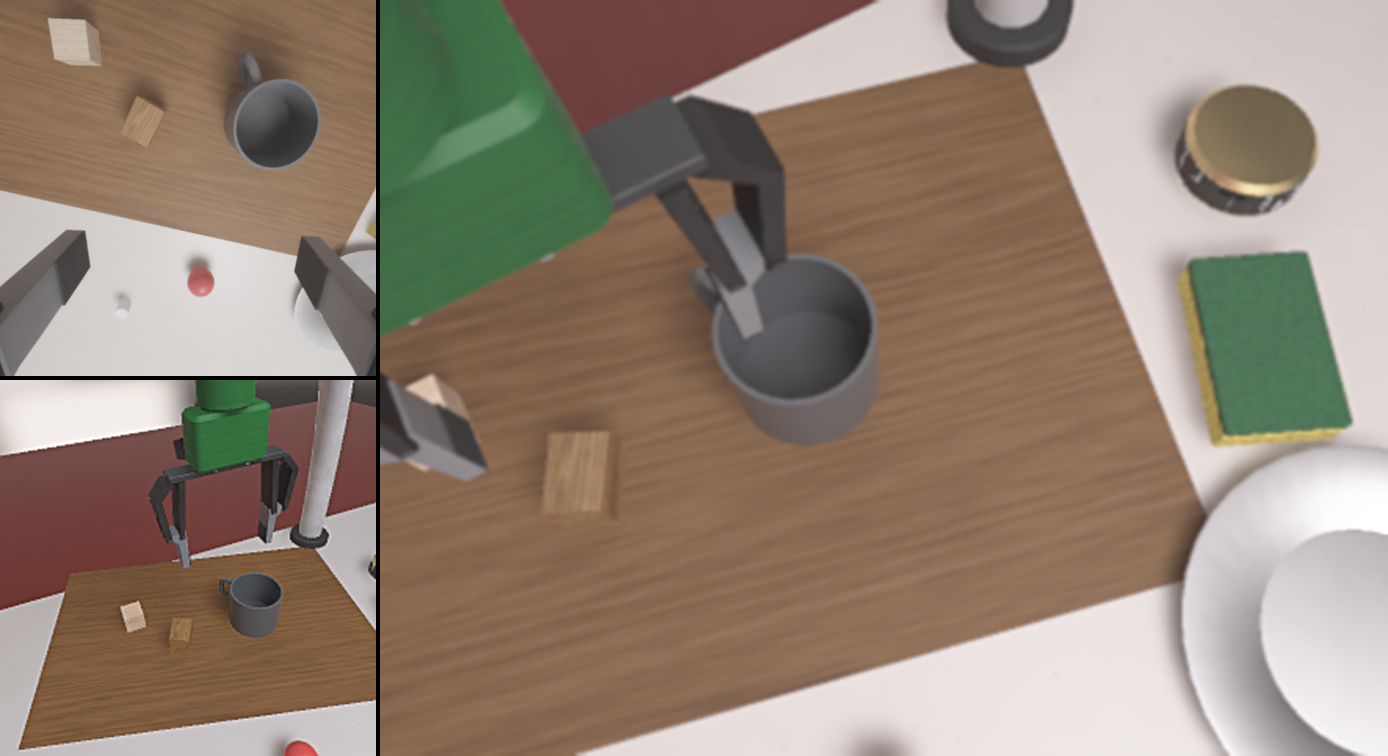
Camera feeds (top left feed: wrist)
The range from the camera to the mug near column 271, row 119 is 298 mm.
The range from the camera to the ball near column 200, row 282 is 340 mm.
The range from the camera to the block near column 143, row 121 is 268 mm.
